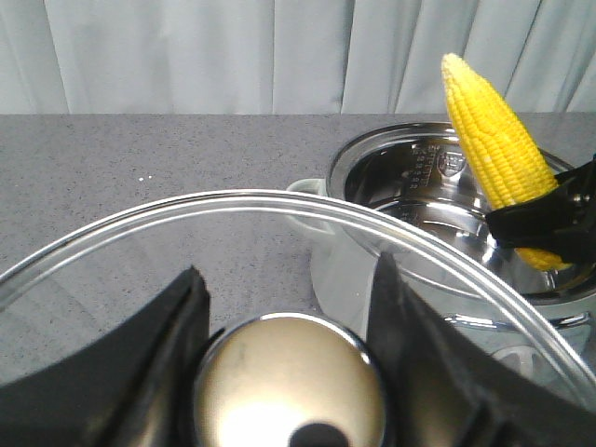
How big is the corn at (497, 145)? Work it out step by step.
Actual size ≈ 12.2 cm
Edges: (447, 54), (527, 199)
Apparent size = √((527 - 447)² + (199 - 54)²) = 166 px
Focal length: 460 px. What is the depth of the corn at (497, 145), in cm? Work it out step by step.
Depth = focal length · actual size / apparent size = 460 · 12.2 / 166 = 33.8 cm
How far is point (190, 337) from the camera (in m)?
0.102
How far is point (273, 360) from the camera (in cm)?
9.7
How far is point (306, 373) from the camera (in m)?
0.095
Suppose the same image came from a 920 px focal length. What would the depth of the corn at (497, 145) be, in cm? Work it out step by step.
Depth = focal length · actual size / apparent size = 920 · 12.2 / 166 = 67.6 cm
